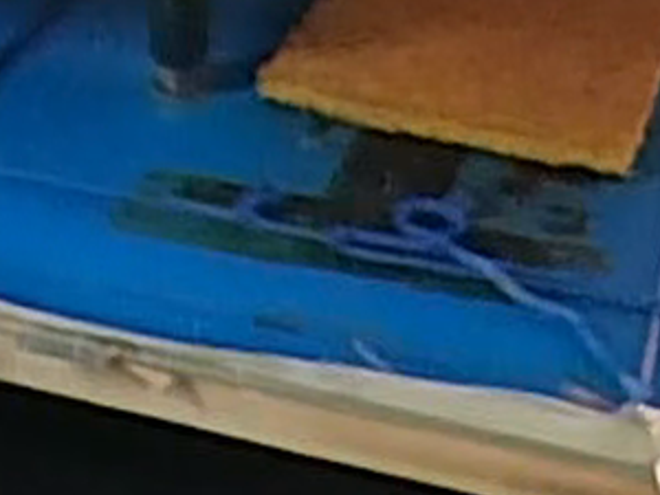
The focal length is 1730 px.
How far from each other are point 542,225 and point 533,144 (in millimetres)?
48

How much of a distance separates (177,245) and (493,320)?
4.24 inches

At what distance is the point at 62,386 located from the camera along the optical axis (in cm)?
58.1

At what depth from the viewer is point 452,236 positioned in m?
0.576

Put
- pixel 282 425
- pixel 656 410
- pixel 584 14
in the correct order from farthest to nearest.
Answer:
pixel 584 14, pixel 282 425, pixel 656 410

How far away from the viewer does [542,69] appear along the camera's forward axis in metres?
0.661

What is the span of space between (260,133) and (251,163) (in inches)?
0.91

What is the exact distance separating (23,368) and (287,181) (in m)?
0.112

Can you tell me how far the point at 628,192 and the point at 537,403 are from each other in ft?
0.367

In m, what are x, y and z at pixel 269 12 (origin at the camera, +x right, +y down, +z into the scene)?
(-0.026, -0.100, 0.731)

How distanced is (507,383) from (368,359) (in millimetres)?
43

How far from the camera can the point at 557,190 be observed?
1.990 feet

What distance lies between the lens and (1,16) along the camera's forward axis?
685 millimetres

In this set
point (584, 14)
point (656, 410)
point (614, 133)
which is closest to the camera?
point (656, 410)

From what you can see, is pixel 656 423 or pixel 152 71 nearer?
pixel 656 423

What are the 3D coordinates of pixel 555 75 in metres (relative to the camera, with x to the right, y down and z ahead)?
(0.085, -0.065, 0.657)

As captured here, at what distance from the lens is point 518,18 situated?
69.4 centimetres

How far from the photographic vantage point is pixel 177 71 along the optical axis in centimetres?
65.6

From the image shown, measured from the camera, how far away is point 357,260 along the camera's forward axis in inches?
22.16

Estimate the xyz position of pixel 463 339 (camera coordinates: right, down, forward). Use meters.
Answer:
(0.041, 0.028, 0.536)

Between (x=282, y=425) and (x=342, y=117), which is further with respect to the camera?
(x=342, y=117)

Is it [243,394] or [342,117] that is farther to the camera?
[342,117]

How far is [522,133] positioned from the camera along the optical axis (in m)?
0.632
